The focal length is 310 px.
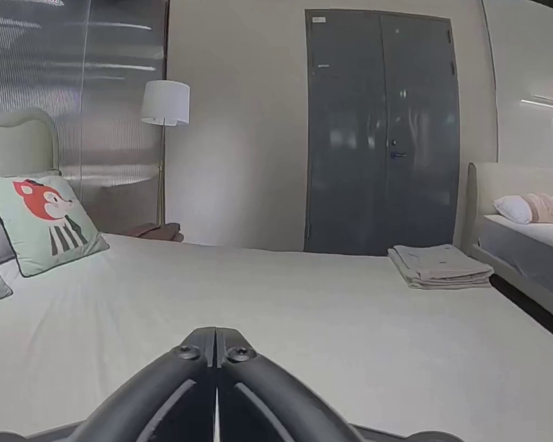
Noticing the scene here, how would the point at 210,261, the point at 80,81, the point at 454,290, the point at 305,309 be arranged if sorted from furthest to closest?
the point at 80,81, the point at 210,261, the point at 454,290, the point at 305,309

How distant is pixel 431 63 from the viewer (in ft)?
8.073

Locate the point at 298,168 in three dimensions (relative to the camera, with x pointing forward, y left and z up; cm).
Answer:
(275.9, -19.9, 46.8)

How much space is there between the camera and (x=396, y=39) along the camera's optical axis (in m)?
2.455

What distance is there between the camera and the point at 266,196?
282.6 cm

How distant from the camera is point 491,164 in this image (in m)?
2.437

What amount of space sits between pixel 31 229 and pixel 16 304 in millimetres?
343

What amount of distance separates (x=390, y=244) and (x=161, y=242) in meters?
2.176

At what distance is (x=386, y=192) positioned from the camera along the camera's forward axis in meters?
2.723

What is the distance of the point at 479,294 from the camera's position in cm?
82.8

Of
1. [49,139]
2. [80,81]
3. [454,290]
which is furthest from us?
[80,81]

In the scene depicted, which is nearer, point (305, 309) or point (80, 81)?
point (305, 309)

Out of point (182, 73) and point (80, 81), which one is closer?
point (80, 81)

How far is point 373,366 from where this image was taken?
1.756 feet

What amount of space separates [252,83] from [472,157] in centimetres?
219.8

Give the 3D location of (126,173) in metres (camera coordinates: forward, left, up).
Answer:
(2.191, 1.157, 0.360)

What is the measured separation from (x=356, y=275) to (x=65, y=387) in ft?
2.847

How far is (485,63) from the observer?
2383 mm

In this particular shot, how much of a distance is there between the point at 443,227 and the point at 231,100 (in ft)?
7.607

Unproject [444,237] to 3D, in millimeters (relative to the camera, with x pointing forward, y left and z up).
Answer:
(2734, -1614, -175)

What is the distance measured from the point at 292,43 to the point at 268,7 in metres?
0.448

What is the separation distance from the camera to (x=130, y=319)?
2.101ft

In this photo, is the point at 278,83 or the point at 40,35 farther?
the point at 278,83
